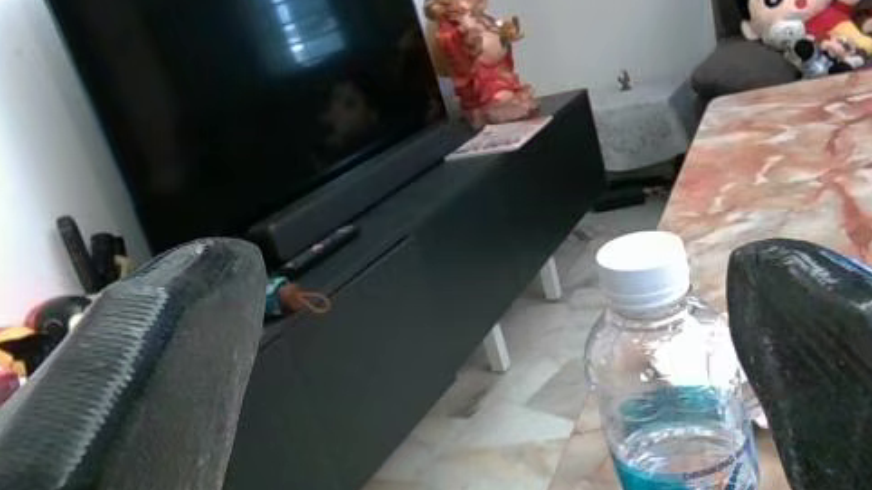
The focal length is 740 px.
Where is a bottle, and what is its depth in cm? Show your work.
Position in the image: (666, 378)
Edge pixels: (606, 438), (744, 402)
Apparent size = √((744 - 606)² + (438 - 402)²) = 143 px
True size ≈ 4.9 cm
Distance from the camera = focal length · true size / apparent size = 740 · 4.9 / 143 = 25.4 cm
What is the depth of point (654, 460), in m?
0.249
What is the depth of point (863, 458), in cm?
7.1
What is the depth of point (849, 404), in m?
0.073
